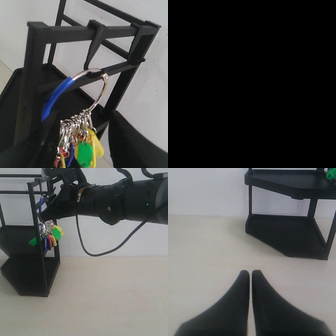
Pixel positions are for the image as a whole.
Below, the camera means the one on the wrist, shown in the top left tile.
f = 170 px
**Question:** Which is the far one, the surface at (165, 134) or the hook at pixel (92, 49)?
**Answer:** The surface at (165, 134)

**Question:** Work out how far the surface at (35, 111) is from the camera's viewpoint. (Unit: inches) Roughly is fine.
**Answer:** 7 inches

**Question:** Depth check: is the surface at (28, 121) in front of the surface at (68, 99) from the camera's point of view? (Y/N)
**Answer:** Y

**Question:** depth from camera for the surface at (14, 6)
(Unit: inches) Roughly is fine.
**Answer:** 23 inches

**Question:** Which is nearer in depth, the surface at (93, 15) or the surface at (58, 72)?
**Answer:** The surface at (93, 15)

